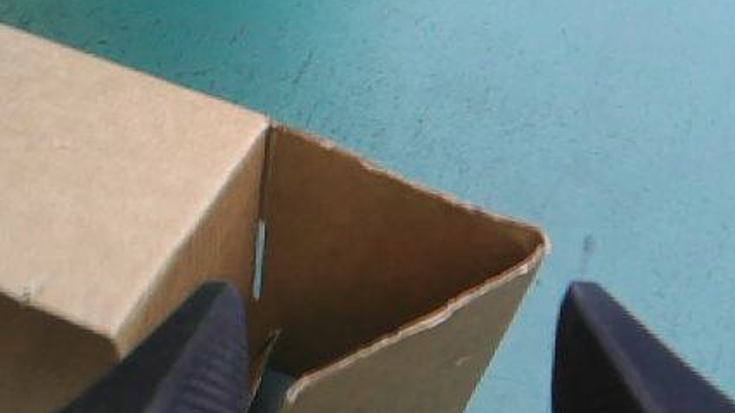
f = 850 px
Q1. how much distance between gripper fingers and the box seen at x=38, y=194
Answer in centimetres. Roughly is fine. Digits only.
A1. 18

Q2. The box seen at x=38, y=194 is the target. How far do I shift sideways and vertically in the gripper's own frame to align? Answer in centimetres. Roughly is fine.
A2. left 11, down 4

